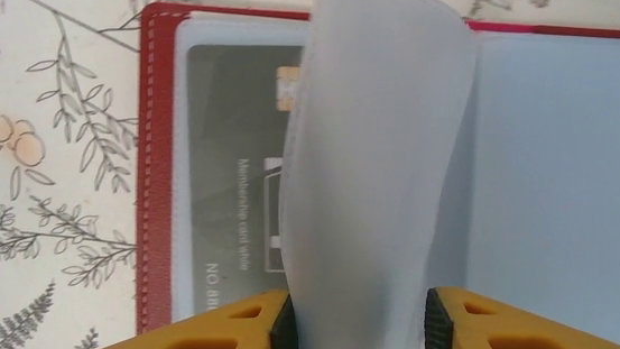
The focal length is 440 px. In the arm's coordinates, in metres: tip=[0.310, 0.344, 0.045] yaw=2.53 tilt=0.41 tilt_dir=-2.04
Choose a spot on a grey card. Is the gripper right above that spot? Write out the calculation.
Grey card: at (230, 185)
Spot straight below the gripper: (363, 304)
Offset right in the picture ≈ -0.038 m
Offset up in the picture ≈ 0.023 m
Picture right, in the arm's axes = (cos(yaw), sin(yaw)) = (cos(2.53), sin(2.53)) = (-0.819, 0.574)
Picture up, in the arm's axes = (-sin(yaw), cos(yaw)) = (-0.574, -0.819)
Move = offset right × picture right + offset up × picture up = -0.038 × (-0.819, 0.574) + 0.023 × (-0.574, -0.819) = (0.018, -0.041) m
Goal = tip + move = (0.310, 0.344) + (0.018, -0.041) = (0.328, 0.303) m
Distance to move = √(0.018² + (-0.041)²) = 0.045 m
Lined up (within 0.02 m)? 0.045 ≥ 0.02, so no
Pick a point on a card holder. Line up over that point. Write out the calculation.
Card holder: at (150, 163)
Spot straight below the gripper: (363, 304)
Offset right in the picture ≈ -0.061 m
Offset up in the picture ≈ 0.029 m
Picture right, in the arm's axes = (cos(yaw), sin(yaw)) = (cos(2.53), sin(2.53)) = (-0.819, 0.574)
Picture up, in the arm's axes = (-sin(yaw), cos(yaw)) = (-0.574, -0.819)
Move = offset right × picture right + offset up × picture up = -0.061 × (-0.819, 0.574) + 0.029 × (-0.574, -0.819) = (0.033, -0.059) m
Goal = tip + move = (0.310, 0.344) + (0.033, -0.059) = (0.343, 0.285) m
Distance to move = √(0.033² + (-0.059)²) = 0.068 m
Lined up before moving (within 0.02 m)? 0.068 ≥ 0.02, so no
